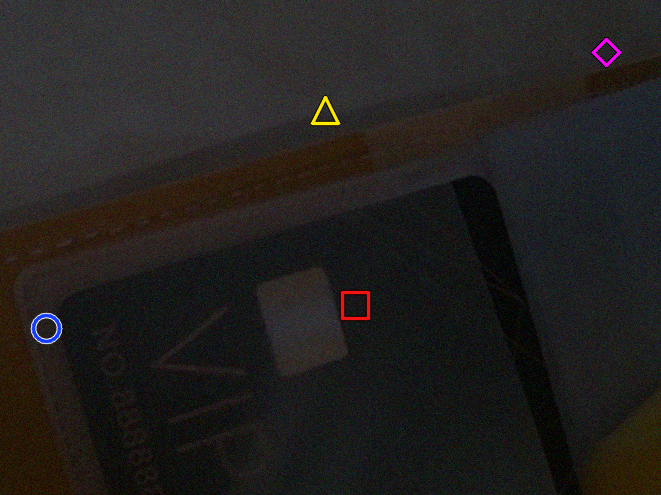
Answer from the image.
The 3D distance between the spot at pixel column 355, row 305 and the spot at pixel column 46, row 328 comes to 36 millimeters.
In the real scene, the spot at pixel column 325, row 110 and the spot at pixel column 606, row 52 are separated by 54 millimeters, point to point.
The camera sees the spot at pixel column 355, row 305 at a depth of 102 millimeters.
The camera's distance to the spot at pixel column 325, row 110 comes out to 114 millimeters.
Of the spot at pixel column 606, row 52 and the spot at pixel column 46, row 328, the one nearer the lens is the spot at pixel column 46, row 328.
